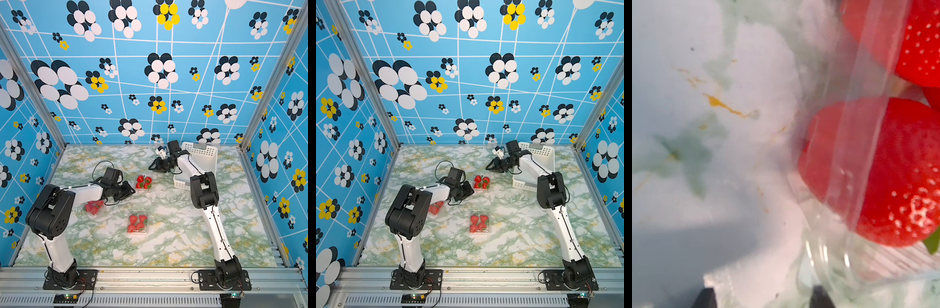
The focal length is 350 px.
Prompt: Which is the more distant of the spot at (815, 135) and the spot at (700, 121)?
Response: the spot at (815, 135)

Prompt: What distance is the spot at (900, 66) from the camera at in inches?
Response: 4.2 inches

Prompt: The strawberries at (926, 17) from the spot at (815, 135), distance in inches?
Response: 1.7 inches

Prompt: How far into the scene is the strawberries at (926, 17), counting from the camera in inches?
Response: 3.9 inches

Prompt: What's the depth to the spot at (713, 85) in inches?
Response: 3.3 inches

Prompt: Measure the straight-line distance from the spot at (700, 121) to the spot at (744, 201). (in inches)
Response: 1.1 inches

